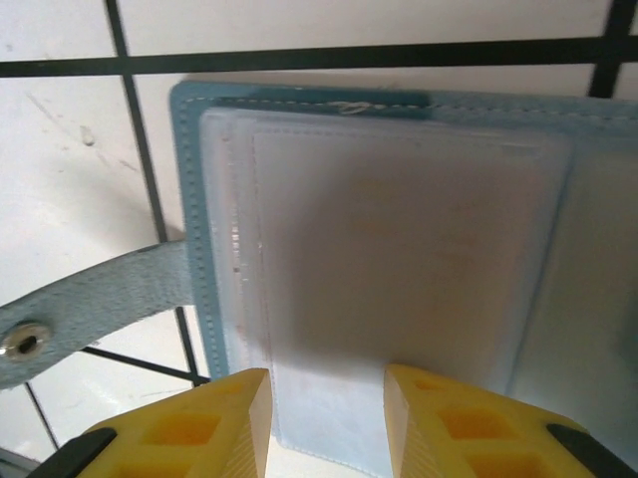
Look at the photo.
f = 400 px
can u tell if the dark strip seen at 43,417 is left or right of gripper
left
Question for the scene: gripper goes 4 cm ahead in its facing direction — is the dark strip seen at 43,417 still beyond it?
Yep
